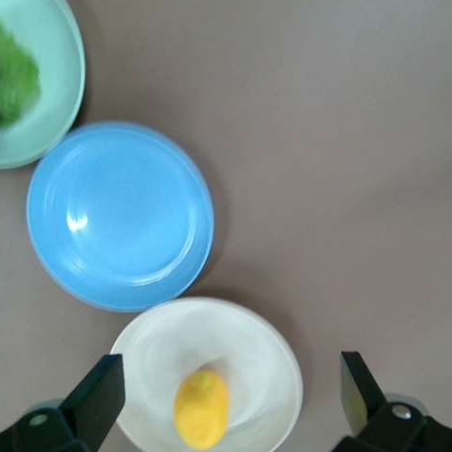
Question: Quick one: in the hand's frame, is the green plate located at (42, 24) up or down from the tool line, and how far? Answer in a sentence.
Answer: The up/down move of the end effector in its own frame that lines it up with the green plate located at (42, 24) is 23.7 cm up.

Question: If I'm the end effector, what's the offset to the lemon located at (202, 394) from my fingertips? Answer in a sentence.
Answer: In the tool frame, the lemon located at (202, 394) is offset from the fingertips by 4.5 cm left, 14.6 cm down and 21.2 cm forward.

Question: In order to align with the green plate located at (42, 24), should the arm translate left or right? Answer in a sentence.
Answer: To line up with the green plate located at (42, 24), the gripper must shift left.

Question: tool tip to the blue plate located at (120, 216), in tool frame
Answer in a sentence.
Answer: To bring the fingertips to the blue plate located at (120, 216), the gripper must move 13.7 cm left, 4.1 cm up and 24.8 cm forward.

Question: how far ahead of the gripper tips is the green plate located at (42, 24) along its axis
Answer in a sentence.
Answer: The forward offset of the green plate located at (42, 24) from the gripper's fingertips along the tool axis is 23.2 cm.

